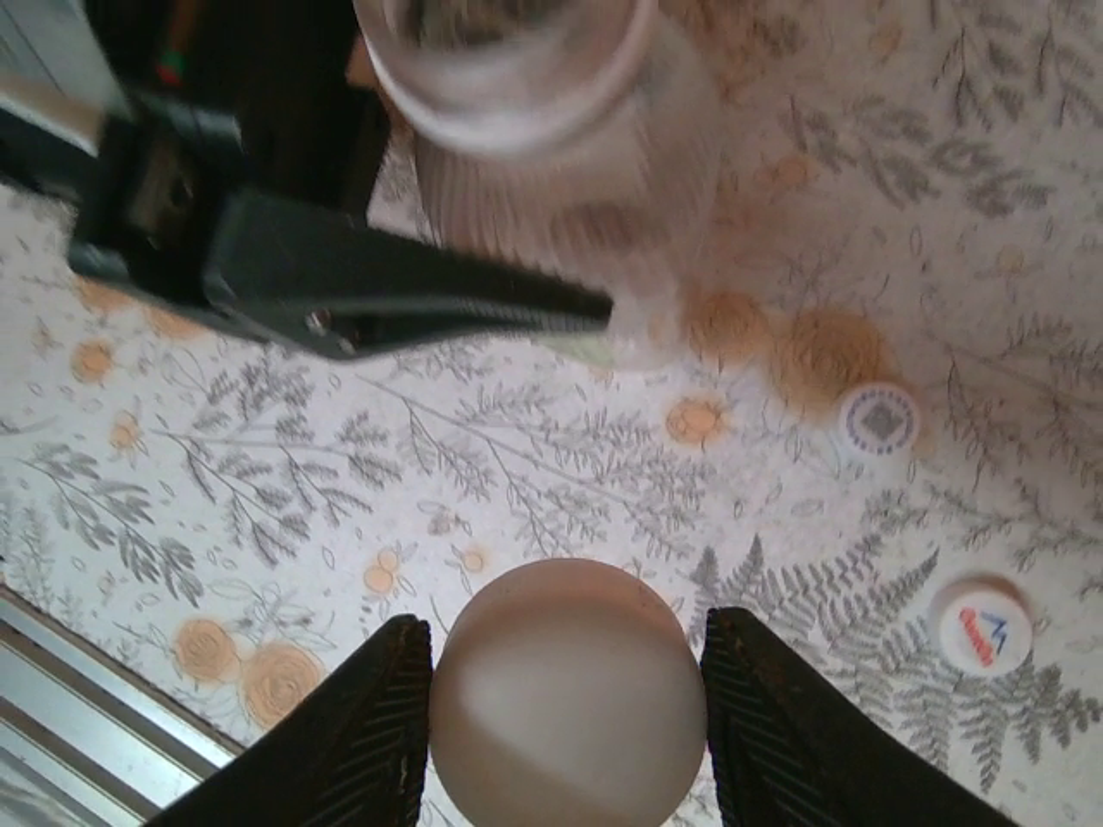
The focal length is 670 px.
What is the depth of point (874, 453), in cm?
24.7
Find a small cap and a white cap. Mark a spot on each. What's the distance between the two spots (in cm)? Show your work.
Small cap: pixel (879, 414), depth ≈ 24.6 cm
White cap: pixel (978, 621), depth ≈ 23.9 cm
Offset across the image ≈ 8.1 cm
Depth offset = 24.6 - 23.9 = 0.7 cm
Distance = √(offset across the image² + depth offset²) = √(8.1² + 0.7²) = 8.1 cm
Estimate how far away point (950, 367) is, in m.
0.255
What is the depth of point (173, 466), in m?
0.299
